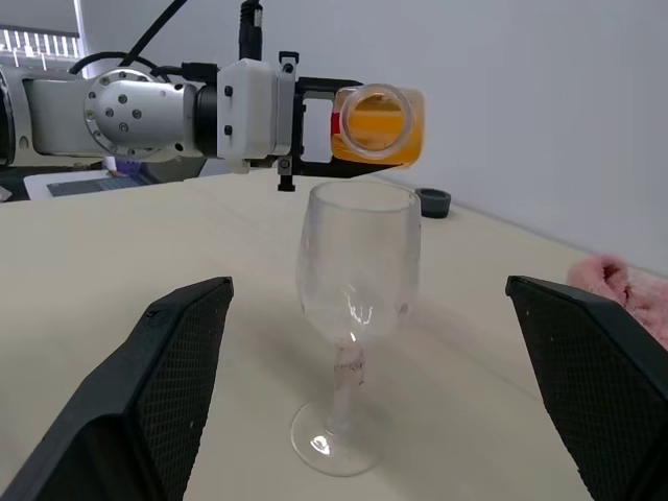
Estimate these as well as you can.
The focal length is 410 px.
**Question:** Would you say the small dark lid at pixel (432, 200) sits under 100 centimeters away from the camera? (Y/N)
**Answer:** Y.

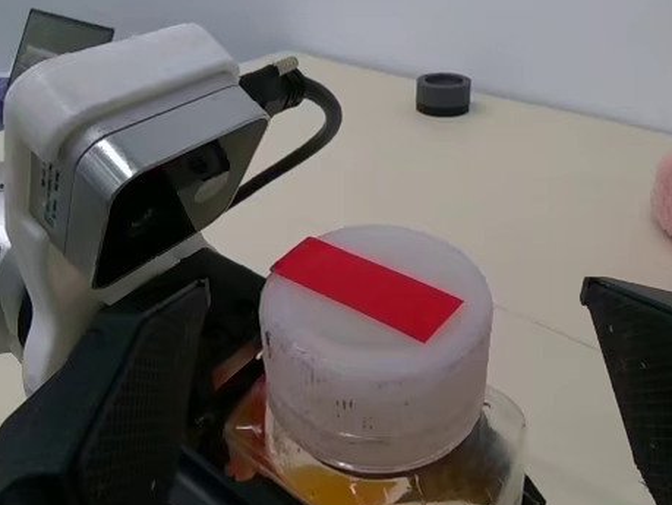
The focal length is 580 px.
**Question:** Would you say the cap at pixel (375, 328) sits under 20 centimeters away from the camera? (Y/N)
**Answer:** Y.

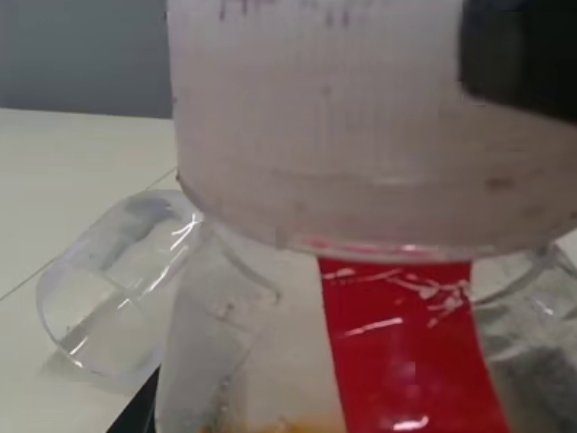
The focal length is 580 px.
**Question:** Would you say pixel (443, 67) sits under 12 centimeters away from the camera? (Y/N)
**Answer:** Y.

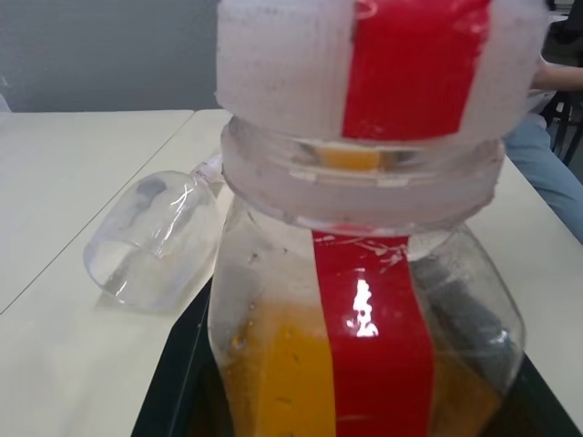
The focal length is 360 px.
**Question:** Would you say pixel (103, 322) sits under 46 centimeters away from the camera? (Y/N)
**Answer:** Y.

